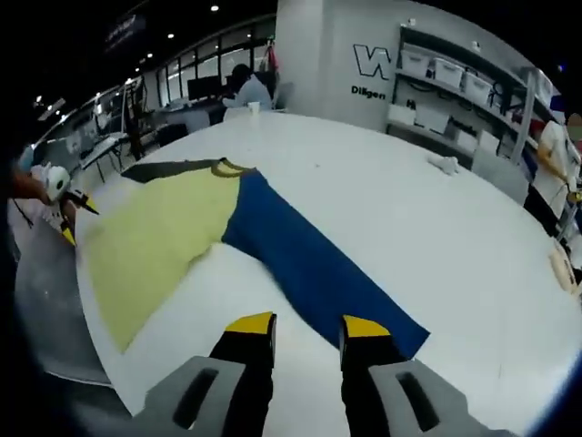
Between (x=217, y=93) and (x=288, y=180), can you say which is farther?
(x=217, y=93)

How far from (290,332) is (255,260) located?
109mm

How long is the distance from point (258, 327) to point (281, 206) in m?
0.268

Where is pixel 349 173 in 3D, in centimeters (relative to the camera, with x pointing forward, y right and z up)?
(45.2, 11.9, 13.4)

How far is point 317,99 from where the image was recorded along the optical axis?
2125mm

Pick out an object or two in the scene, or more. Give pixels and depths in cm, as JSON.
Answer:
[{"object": "long blue sleeve", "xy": [314, 264], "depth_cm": 25.1}]

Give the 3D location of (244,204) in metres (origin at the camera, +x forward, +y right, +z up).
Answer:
(0.336, -0.104, 0.042)

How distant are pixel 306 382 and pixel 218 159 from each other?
54.0 cm

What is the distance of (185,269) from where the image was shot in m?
0.230

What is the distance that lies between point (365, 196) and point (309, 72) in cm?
243.5

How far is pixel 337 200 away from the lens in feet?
1.194

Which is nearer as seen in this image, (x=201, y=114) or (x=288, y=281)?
(x=288, y=281)

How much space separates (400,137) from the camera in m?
1.993

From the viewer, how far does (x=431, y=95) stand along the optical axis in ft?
4.885

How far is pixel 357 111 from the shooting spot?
7.014ft

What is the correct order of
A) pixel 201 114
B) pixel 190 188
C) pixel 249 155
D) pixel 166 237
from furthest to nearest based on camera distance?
pixel 201 114 > pixel 249 155 > pixel 190 188 > pixel 166 237

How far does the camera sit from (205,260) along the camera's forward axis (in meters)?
0.247

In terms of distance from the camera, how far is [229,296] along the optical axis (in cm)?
21.3
